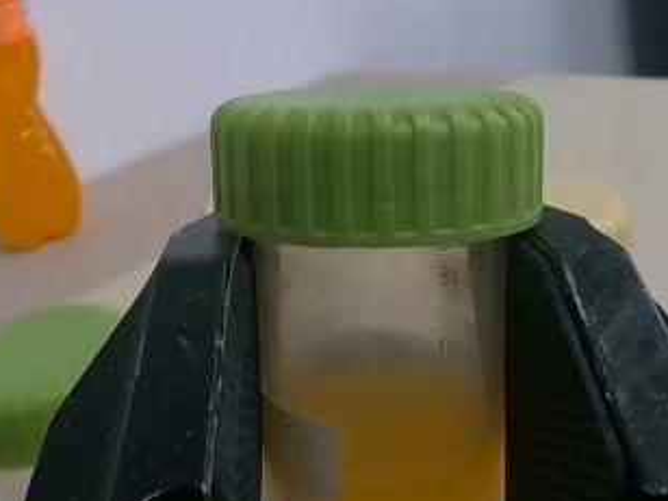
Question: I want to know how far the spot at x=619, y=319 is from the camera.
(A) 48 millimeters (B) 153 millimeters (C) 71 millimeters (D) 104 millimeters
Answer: C

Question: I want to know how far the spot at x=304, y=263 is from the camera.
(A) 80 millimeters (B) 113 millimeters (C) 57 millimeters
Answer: A

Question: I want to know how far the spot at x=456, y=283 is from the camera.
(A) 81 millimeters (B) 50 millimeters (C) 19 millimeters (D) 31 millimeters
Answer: A

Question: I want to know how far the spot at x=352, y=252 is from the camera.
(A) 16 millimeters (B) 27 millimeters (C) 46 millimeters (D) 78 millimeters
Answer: D

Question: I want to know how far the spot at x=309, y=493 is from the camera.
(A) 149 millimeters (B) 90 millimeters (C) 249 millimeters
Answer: B

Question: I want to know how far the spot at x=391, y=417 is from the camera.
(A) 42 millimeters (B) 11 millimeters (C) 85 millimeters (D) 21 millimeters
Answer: C

